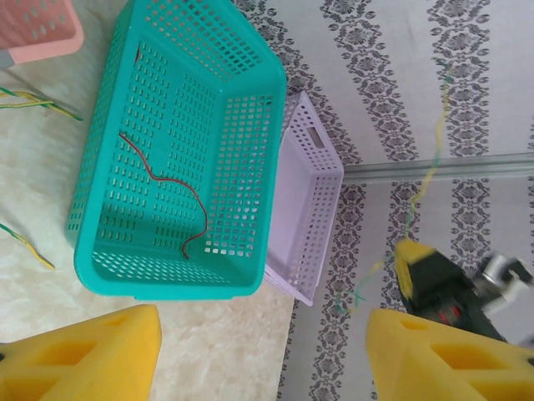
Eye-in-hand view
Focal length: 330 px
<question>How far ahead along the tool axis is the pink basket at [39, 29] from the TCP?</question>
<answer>260 mm</answer>
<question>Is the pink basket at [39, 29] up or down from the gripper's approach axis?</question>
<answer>up</answer>
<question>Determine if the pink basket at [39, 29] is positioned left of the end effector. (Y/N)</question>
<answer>Y</answer>
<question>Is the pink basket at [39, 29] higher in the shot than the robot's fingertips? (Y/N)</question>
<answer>Y</answer>
